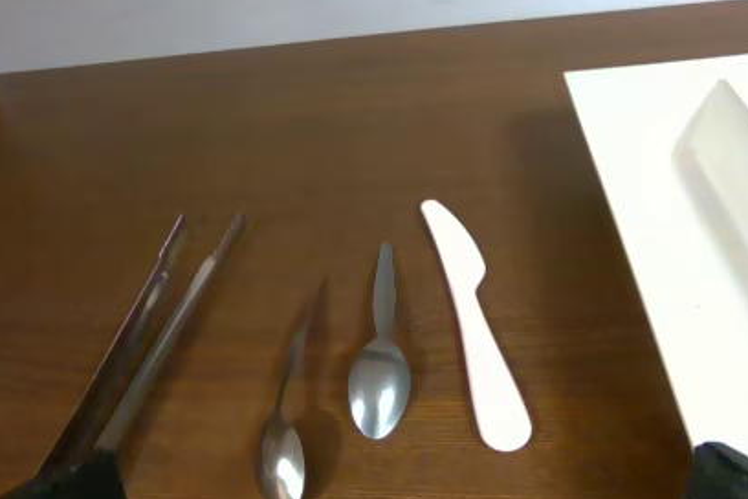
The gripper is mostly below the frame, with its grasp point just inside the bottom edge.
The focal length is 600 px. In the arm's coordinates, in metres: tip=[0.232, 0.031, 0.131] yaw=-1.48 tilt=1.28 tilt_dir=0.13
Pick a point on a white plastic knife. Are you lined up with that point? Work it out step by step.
White plastic knife: at (475, 325)
Where the gripper would land, going straight down: below the picture
Gap right in the picture ≈ 0.016 m
Gap up in the picture ≈ 0.153 m
Picture right, in the arm's axes = (cos(yaw), sin(yaw)) = (cos(-1.48), sin(-1.48)) = (0.091, -0.996)
Picture up, in the arm's axes = (-sin(yaw), cos(yaw)) = (0.996, 0.091)
Move = gap right * picture right + gap up * picture up = 0.016 * (0.091, -0.996) + 0.153 * (0.996, 0.091) = (0.154, -0.002) m
Goal = tip + move = (0.232, 0.031) + (0.154, -0.002) = (0.386, 0.029) m
Length of the move = sqrt(0.154^2 + (-0.002)^2) = 0.154 m
Lined up (within 0.02 m)? 0.154 >= 0.02, so no
